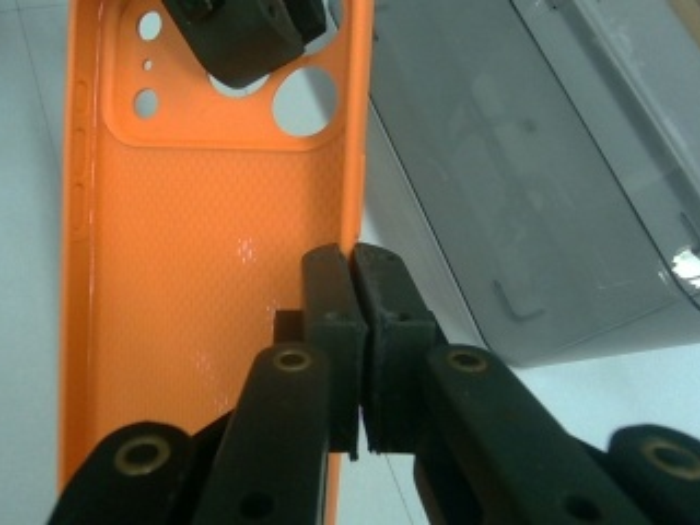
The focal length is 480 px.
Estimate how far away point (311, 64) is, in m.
0.108
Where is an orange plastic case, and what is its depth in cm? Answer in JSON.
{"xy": [206, 195], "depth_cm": 9.8}
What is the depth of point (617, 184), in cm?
12.7
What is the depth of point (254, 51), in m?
0.108
